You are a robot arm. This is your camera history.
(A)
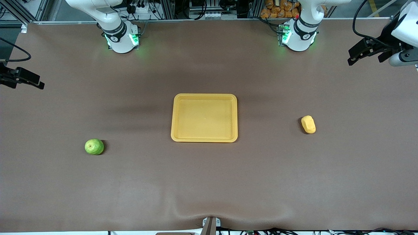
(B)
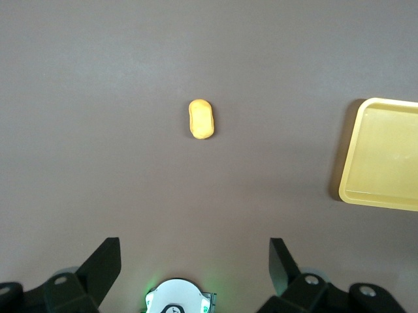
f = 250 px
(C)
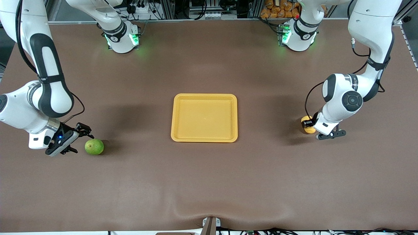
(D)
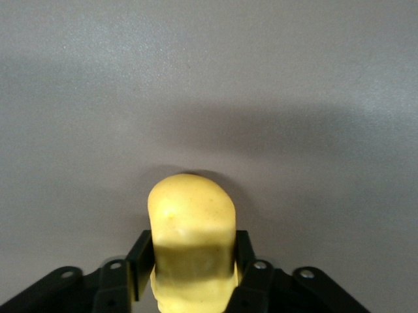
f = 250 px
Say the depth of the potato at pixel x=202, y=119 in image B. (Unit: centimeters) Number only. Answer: 58.3
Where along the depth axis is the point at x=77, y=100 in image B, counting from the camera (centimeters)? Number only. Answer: 62.8
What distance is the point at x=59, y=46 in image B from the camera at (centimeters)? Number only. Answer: 60.0
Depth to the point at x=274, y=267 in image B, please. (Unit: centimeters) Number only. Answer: 13.7
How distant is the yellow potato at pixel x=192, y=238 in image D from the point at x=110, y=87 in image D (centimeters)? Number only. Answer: 10.0
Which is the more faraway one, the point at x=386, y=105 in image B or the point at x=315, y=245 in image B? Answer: point at x=315, y=245 in image B
